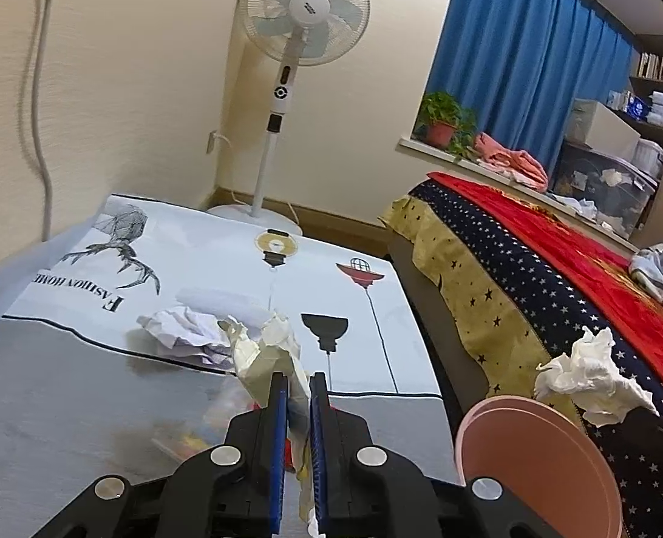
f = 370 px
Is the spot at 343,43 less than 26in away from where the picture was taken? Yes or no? No.
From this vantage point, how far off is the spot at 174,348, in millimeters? Approx. 297mm.
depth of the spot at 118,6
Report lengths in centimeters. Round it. Approx. 34cm.
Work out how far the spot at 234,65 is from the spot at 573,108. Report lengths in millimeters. Approx. 2240mm.
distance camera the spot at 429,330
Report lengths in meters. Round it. Approx. 0.90m.
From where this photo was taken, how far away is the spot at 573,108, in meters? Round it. Approx. 2.05m.
